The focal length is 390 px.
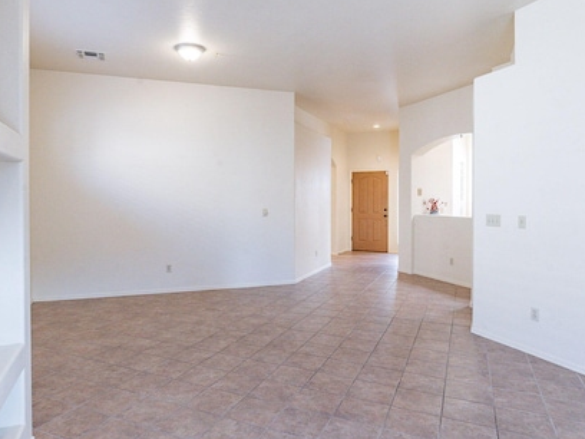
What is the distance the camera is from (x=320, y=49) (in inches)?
166

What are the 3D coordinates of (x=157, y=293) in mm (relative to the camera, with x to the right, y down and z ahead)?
(-1919, 1021, 5483)

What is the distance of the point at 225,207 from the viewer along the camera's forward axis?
18.9 ft

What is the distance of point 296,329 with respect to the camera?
418 cm

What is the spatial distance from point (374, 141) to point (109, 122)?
6.74 metres

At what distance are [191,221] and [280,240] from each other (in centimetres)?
141

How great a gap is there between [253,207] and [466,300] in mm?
3150

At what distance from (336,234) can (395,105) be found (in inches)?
153

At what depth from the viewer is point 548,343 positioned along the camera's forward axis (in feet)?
11.5

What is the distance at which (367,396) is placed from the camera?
111 inches

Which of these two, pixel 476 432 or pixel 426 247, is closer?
pixel 476 432

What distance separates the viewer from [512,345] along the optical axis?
3807 millimetres

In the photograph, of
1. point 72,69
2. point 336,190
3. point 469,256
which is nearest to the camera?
point 72,69

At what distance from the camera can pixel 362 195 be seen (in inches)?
408

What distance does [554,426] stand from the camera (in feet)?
8.36

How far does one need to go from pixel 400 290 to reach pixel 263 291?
2032 mm

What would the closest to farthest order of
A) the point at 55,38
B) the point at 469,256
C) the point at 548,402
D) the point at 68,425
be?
the point at 68,425 < the point at 548,402 < the point at 55,38 < the point at 469,256

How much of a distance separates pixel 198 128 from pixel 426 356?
13.1ft

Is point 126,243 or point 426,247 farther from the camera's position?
point 426,247

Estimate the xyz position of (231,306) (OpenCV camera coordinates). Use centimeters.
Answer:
(-78, 106, 495)

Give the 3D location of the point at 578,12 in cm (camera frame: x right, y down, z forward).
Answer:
(218, -160, 311)

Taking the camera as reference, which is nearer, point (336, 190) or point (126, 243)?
point (126, 243)

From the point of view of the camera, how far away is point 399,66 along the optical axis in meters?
4.83
